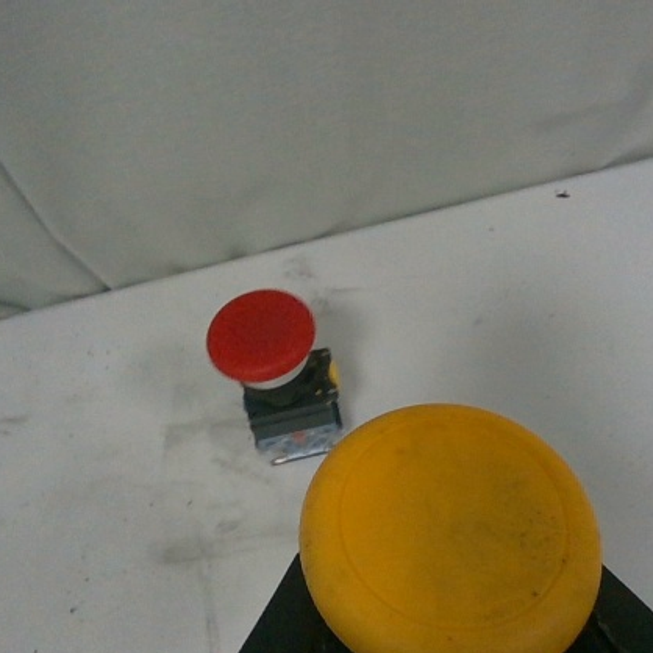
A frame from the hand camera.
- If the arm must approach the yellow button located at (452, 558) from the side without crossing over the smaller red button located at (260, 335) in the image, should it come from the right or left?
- right
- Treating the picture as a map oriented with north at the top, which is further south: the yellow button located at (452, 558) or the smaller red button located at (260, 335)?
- the yellow button
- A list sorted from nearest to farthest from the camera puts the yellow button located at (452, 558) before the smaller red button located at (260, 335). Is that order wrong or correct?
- correct
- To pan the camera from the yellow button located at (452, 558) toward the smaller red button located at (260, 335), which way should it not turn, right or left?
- right
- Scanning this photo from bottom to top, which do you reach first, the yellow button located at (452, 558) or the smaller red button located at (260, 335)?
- the yellow button
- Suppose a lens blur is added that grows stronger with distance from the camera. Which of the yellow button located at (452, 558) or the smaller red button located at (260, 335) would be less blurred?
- the yellow button
